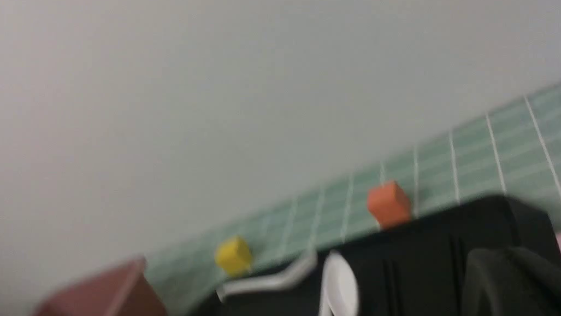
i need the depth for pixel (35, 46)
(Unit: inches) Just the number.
30.3
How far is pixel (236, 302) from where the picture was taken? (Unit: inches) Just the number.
26.9
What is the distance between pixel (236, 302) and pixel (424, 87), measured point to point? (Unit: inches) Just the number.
15.3
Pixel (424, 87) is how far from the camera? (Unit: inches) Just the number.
26.0
